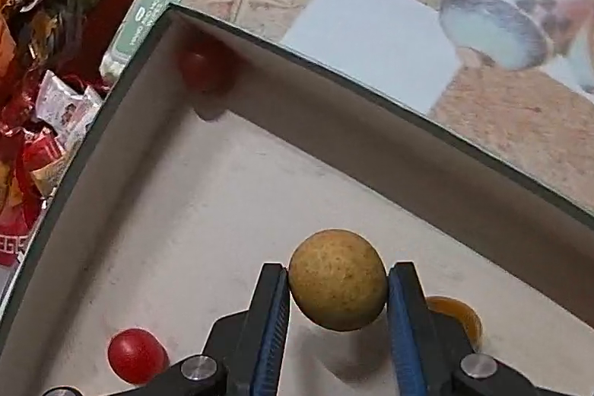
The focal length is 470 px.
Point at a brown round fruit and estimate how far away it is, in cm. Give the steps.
Pixel: (336, 273)
Endpoints: (337, 230), (337, 330)
Size in pixels = 330 − 230 = 100 px
Real size ≈ 2.6 cm
Distance = focal length × real size ÷ size in pixels = 470 × 2.6 ÷ 100 = 12.2 cm
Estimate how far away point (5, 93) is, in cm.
43.1
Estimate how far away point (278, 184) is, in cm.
16.4
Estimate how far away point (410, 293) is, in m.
0.105
